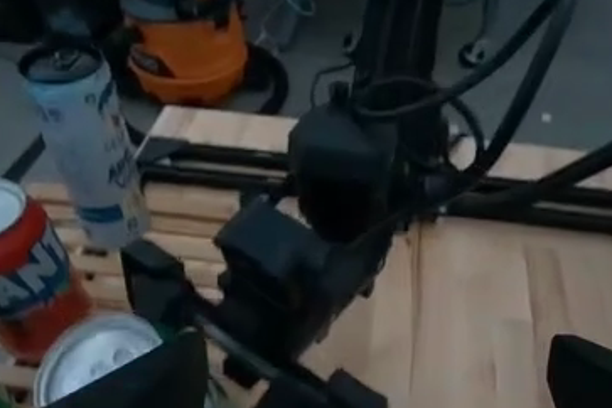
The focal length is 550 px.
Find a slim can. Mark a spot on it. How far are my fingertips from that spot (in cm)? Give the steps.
Where the fingertips would meet: pixel (393, 366), depth ≈ 11.0 cm
Slim can: pixel (63, 69), depth ≈ 36.2 cm
Forward = object depth − fingertip depth = 36.2 − 11.0 = 25.2 cm
Right of the fingertips ≈ -19.7 cm
Down from the fingertips ≈ -15.3 cm
Distance = √(forward² + right² + down²) = √(25.2² + (-19.7)² + (-15.3)²) = 35.5 cm
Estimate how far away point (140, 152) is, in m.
0.78
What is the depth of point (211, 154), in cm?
79.4
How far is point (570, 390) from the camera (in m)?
0.10
